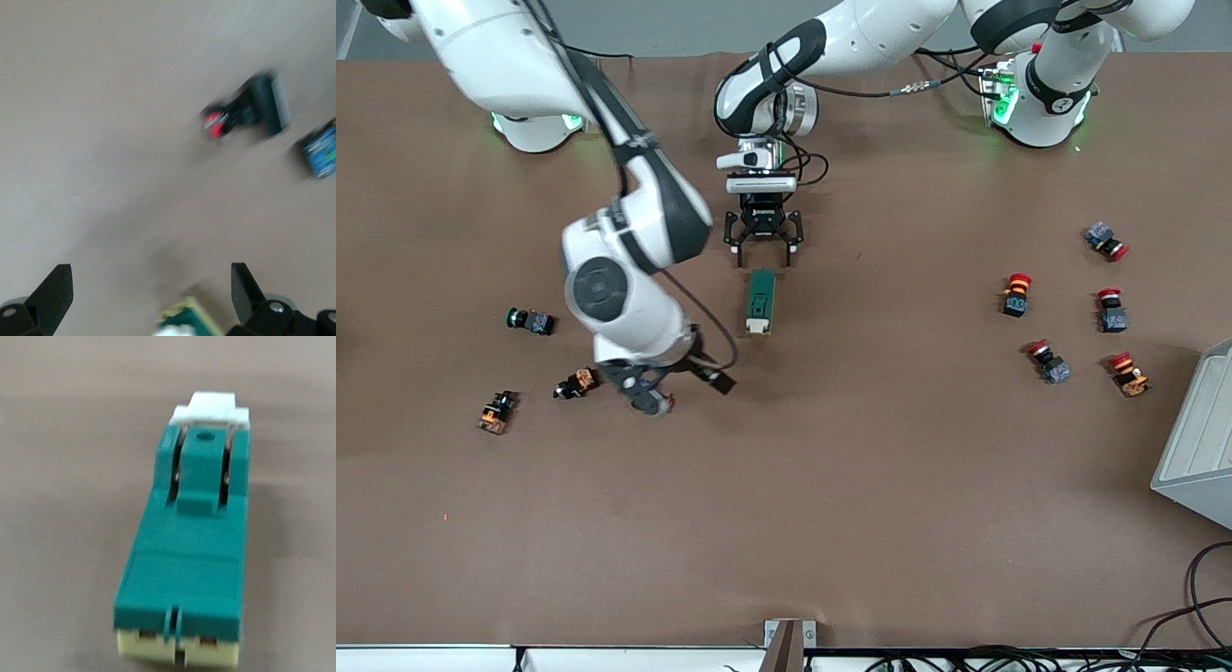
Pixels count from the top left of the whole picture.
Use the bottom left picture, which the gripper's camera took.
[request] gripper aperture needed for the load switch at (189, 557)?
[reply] about 0.042m
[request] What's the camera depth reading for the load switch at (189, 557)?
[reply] about 0.171m
